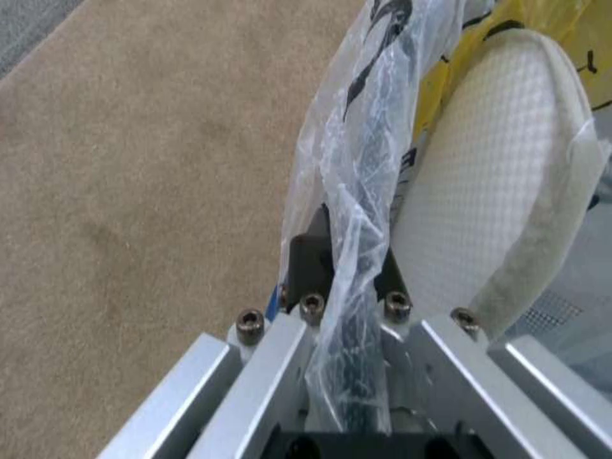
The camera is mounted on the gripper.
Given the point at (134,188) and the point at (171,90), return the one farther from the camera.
point at (171,90)
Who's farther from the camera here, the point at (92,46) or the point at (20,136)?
point at (92,46)
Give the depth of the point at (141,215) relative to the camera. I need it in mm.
455
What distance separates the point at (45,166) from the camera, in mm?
448
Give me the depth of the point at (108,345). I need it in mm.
392
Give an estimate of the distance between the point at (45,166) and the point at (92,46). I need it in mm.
188
